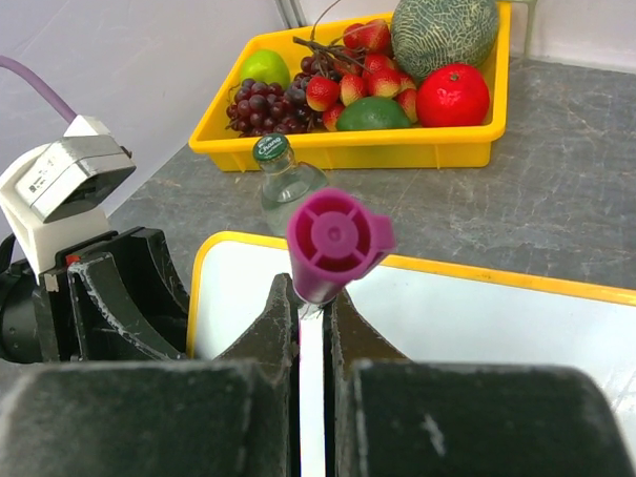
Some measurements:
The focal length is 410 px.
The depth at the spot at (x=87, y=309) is 20.9 cm.
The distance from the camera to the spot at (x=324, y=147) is 45.9 cm.
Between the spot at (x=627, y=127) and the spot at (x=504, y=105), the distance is 13.4 cm.
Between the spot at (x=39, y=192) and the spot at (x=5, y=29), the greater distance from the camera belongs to the spot at (x=5, y=29).
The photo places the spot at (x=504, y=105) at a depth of 39.1 cm.
